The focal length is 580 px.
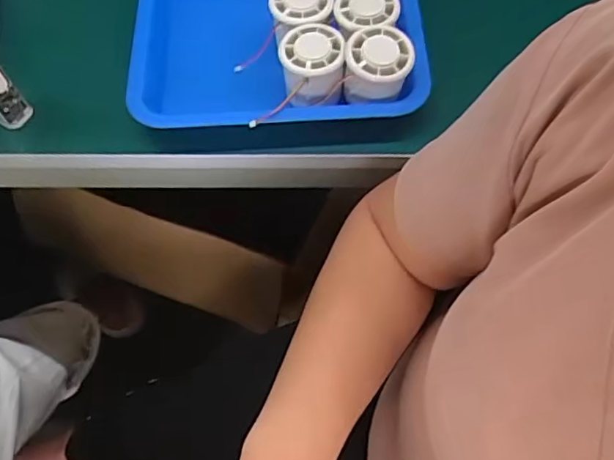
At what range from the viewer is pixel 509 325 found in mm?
283

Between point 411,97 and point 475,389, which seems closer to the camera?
point 475,389

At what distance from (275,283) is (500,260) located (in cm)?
55.8

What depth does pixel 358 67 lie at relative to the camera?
1.558 ft

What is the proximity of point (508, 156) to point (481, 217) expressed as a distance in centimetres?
4.1

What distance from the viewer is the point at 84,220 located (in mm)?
879

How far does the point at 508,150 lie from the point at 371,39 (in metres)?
0.224

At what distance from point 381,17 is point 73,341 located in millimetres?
732

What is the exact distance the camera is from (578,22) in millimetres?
281

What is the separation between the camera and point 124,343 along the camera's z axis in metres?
1.184

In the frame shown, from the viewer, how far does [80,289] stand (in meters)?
1.080

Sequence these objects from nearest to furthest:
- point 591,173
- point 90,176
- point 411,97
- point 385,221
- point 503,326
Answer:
1. point 591,173
2. point 503,326
3. point 385,221
4. point 411,97
5. point 90,176

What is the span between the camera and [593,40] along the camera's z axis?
26.5cm

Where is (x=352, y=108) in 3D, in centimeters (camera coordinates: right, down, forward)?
(3.8, -10.3, 49.4)

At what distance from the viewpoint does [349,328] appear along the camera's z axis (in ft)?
1.393

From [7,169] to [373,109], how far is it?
344 millimetres

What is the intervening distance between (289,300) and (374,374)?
1.464 ft

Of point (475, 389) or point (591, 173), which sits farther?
point (475, 389)

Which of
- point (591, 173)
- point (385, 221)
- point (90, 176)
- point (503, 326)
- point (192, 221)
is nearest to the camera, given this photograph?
point (591, 173)

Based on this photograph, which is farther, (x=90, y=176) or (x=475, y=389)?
(x=90, y=176)

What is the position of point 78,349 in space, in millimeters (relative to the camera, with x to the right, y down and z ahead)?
(-375, 196, 961)

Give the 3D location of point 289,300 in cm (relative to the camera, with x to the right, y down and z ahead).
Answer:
(-2.6, 10.4, 85.7)

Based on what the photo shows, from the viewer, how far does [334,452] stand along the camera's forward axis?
37.9 centimetres
